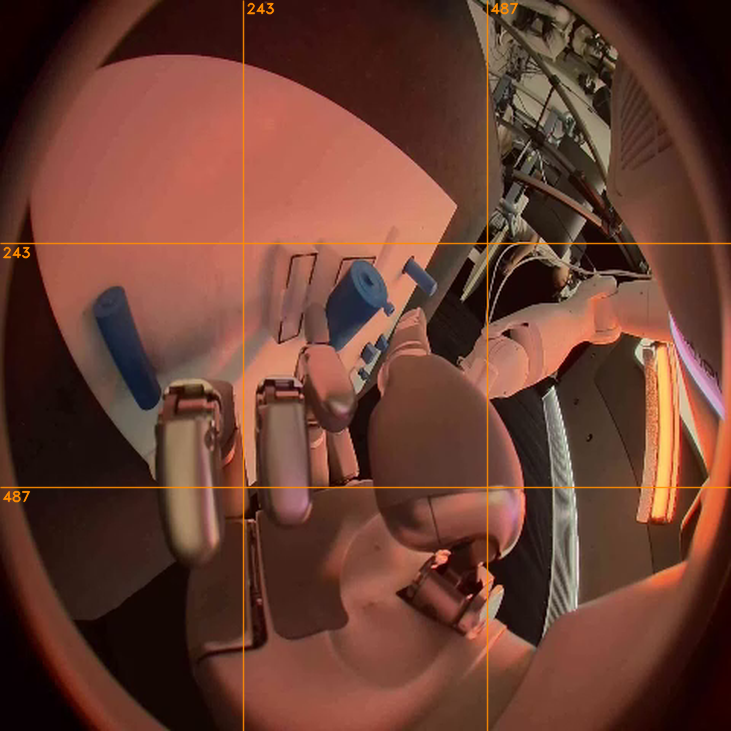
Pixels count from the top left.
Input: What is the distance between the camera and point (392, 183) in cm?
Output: Estimated at 13.3 centimeters.
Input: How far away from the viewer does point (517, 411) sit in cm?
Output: It's roughly 171.4 centimeters from the lens.
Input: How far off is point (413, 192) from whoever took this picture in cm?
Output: The camera is 15.8 centimeters from point (413, 192).
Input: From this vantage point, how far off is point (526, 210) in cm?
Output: Depth: 90.3 centimeters.
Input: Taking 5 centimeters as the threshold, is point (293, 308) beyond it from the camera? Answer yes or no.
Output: yes
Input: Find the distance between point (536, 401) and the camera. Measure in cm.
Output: I'd estimate 219.6 centimeters.
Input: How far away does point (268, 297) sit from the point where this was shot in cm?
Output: That's 11.8 centimeters.
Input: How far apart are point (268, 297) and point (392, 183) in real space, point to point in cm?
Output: 11.3 centimeters
